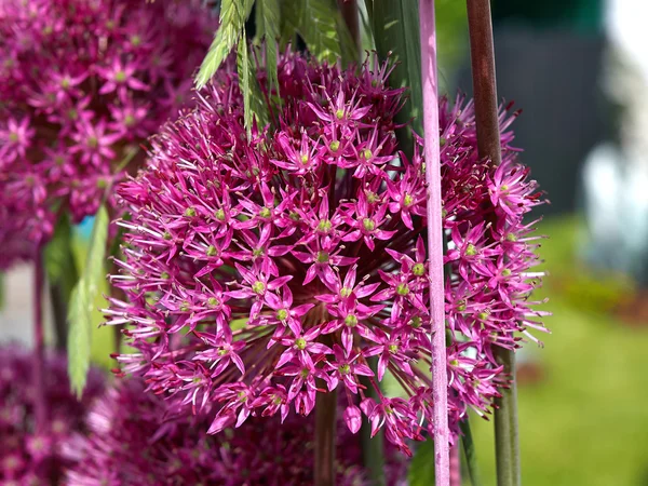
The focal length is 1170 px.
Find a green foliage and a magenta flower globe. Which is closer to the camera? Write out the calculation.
Green foliage: pixel (85, 302), depth ≈ 33.9 cm
Magenta flower globe: pixel (320, 256), depth ≈ 27.8 cm
Compare the depths: 27.8 < 33.9
Closer to the camera: magenta flower globe
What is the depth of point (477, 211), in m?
0.290
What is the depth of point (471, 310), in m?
0.284
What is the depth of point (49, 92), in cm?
35.3
